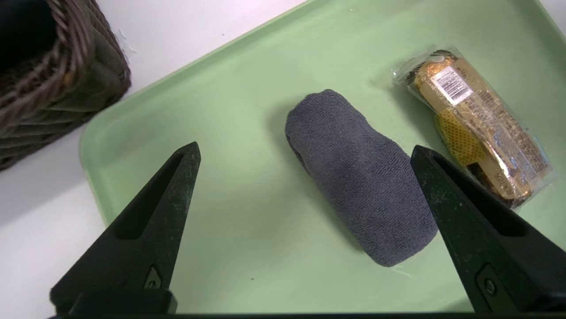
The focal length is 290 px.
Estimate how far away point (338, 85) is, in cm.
23.7
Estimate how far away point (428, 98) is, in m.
0.199
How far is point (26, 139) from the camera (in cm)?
22.9
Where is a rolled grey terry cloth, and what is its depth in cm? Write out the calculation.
Location: (358, 177)
Edges: (307, 95), (420, 250)
Apparent size = sqrt((420 - 307)**2 + (250 - 95)**2) = 192 px
True size ~ 12.0 cm
Distance = focal length * true size / apparent size = 290 * 12.0 / 192 = 18.1 cm
